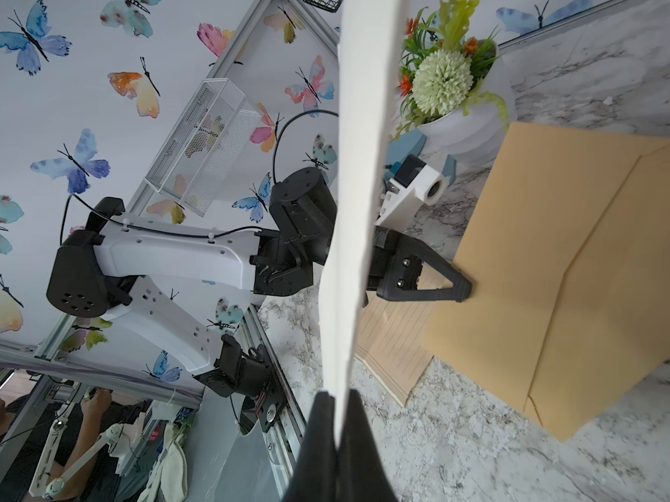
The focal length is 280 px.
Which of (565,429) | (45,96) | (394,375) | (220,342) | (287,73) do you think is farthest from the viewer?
(287,73)

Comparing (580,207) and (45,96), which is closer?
(580,207)

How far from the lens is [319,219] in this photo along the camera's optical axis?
302 mm

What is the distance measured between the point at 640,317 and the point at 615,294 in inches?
0.68

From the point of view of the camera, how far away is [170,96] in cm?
68.2

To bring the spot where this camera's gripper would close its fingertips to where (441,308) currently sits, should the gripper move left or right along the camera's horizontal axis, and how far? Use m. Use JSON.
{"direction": "right", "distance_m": 0.105}

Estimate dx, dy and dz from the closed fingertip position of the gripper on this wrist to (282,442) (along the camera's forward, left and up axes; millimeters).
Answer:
(388, 89, -257)

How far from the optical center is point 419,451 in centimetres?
31.8

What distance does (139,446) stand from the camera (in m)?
1.14

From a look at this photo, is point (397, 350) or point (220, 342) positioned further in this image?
point (220, 342)

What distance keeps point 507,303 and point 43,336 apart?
37.23 inches

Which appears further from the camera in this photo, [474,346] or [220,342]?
[220,342]

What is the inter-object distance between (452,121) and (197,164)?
639 mm

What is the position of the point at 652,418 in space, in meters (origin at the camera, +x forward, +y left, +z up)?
(0.210, -0.231, -0.114)

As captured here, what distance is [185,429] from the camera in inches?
30.64

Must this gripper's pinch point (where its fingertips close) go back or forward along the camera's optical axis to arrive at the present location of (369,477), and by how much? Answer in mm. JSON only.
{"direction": "back", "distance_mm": 34}

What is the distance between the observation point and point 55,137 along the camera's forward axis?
0.61 meters

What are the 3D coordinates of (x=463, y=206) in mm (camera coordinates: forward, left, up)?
(426, -192, 62)

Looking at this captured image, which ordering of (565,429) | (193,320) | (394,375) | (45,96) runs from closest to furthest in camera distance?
(565,429)
(394,375)
(193,320)
(45,96)

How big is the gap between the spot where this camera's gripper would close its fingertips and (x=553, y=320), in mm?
207

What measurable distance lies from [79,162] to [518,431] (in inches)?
35.95

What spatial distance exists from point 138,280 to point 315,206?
0.28m

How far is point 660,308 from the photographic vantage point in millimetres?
180

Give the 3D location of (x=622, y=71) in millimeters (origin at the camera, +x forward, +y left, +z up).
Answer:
(341, -342, 200)

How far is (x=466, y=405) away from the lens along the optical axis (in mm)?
303

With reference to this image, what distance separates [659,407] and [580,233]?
130 mm

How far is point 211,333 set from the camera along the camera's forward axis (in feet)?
1.61
